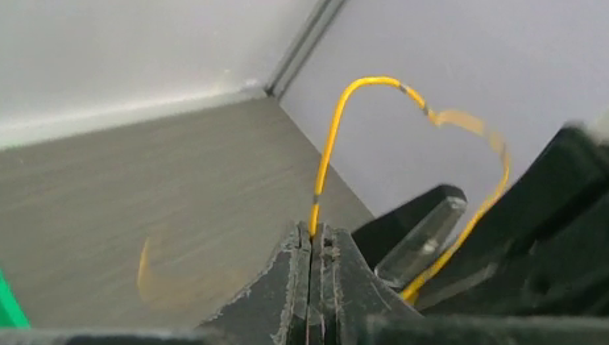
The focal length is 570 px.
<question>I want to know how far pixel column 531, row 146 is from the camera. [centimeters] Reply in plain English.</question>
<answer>Seen from the camera, pixel column 531, row 146 lies at a depth of 77.6 centimeters.</answer>
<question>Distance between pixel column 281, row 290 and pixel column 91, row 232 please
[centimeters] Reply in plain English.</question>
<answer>The vector from pixel column 281, row 290 to pixel column 91, row 232 has a length of 58.5 centimeters.</answer>
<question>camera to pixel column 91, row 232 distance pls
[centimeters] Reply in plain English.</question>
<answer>The image puts pixel column 91, row 232 at a depth of 63.3 centimeters.</answer>
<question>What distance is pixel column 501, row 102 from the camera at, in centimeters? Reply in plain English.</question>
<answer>The image puts pixel column 501, row 102 at a depth of 78.8 centimeters.</answer>
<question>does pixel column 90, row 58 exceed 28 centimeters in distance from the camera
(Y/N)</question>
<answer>Y</answer>
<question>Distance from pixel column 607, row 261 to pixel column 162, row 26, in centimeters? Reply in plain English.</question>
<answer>The direct distance between pixel column 162, row 26 and pixel column 607, row 261 works out to 63.6 centimeters.</answer>
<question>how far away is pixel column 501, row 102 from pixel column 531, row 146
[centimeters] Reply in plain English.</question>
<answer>The estimated distance from pixel column 501, row 102 to pixel column 531, row 146 is 7.5 centimeters.</answer>
